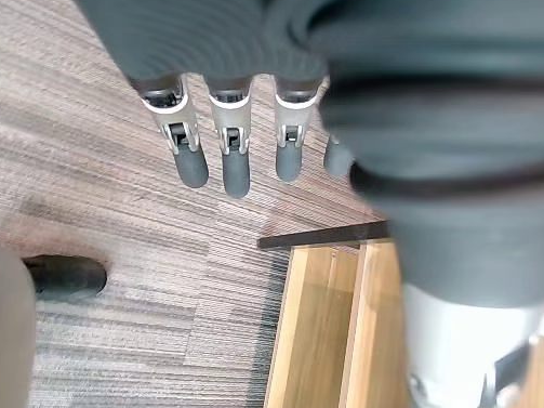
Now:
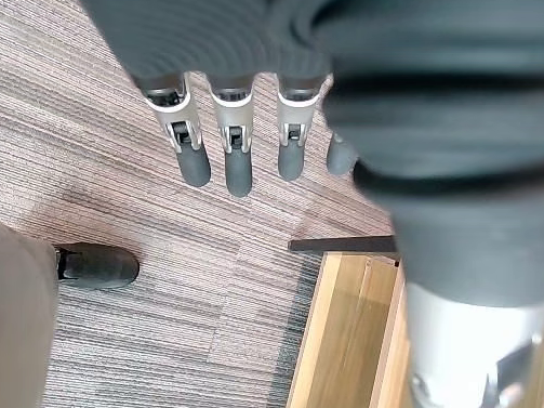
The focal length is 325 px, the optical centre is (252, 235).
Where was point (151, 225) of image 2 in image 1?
[117, 233]
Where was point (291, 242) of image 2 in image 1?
[260, 240]
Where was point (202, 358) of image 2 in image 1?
[178, 362]
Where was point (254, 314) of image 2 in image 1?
[228, 313]
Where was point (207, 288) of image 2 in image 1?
[178, 291]
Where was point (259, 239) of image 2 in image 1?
[227, 239]
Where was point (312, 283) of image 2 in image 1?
[282, 278]
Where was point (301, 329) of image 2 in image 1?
[275, 324]
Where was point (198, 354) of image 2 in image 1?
[174, 358]
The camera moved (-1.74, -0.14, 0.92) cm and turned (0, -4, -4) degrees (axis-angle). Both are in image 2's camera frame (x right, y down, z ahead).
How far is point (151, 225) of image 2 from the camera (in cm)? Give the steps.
In image 1: (117, 233)
Lens distortion: small
Corrected for the turn = (117, 233) rotated by (0, 4, 4) degrees = (143, 225)
Parallax in x = 143 − 151 = -8 px, too small to triangulate
Depth by eye ≈ 53.4 cm
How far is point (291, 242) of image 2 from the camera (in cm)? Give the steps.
In image 1: (260, 240)
Lens distortion: small
Corrected for the turn = (260, 240) rotated by (0, 4, 4) degrees = (282, 241)
Parallax in x = 282 − 291 = -9 px, too small to triangulate
Depth by eye ≈ 62.5 cm
